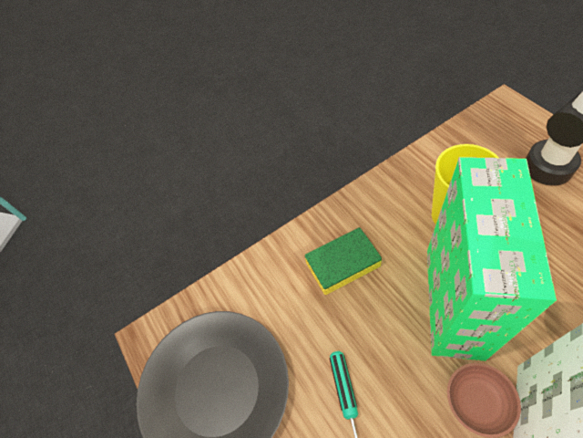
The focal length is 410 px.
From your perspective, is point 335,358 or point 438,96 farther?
point 438,96

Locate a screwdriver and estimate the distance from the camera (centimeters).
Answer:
(343,387), 49.4 centimeters

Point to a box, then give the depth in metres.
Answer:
(486, 260), 0.357 metres

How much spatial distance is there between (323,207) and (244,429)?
13.29 inches

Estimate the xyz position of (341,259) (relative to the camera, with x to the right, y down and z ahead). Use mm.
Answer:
(70, 58, 577)

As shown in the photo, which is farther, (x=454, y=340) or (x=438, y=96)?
(x=438, y=96)

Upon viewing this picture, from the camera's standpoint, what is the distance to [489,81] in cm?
163.4

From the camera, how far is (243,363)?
21.19 inches

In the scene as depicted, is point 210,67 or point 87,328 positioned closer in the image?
point 87,328

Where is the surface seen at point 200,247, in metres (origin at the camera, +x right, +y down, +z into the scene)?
(-0.308, 0.097, 1.382)

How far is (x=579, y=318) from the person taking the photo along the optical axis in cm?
52.1

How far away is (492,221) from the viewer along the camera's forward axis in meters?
0.377

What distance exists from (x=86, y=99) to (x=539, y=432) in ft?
6.742

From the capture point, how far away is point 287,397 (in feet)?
1.609

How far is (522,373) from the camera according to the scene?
1.570 ft

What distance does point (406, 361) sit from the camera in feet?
1.702

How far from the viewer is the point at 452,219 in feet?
1.436

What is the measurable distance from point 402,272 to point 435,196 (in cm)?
11.7

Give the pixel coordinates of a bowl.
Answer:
(484, 400)

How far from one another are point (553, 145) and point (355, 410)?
46.2cm

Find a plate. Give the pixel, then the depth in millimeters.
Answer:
(214, 380), 531 millimeters
